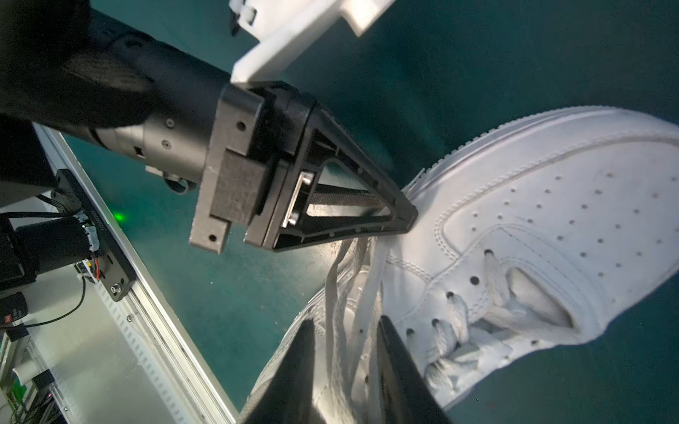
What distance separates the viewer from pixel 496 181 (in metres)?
0.119

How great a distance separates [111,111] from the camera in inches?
3.52

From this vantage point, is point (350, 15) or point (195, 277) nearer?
point (350, 15)

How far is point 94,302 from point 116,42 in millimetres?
507

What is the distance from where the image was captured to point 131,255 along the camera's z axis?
339 millimetres

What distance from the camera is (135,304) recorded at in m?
0.357

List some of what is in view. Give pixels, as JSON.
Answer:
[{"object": "laces", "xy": [352, 294]}]

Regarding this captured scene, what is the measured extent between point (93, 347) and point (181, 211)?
0.390 meters

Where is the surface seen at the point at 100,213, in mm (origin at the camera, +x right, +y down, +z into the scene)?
(-351, 28, 347)

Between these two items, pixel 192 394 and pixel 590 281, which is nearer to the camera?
pixel 590 281

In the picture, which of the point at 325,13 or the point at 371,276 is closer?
the point at 325,13

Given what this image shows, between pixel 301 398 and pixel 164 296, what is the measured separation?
0.347m

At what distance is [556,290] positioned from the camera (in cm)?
9.6

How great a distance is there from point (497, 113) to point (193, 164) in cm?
17.2

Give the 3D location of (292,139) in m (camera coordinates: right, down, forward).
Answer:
(-0.021, -0.022, 0.102)

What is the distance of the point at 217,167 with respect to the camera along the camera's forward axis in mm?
91

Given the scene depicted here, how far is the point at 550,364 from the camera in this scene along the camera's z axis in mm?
163

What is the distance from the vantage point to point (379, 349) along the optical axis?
78mm
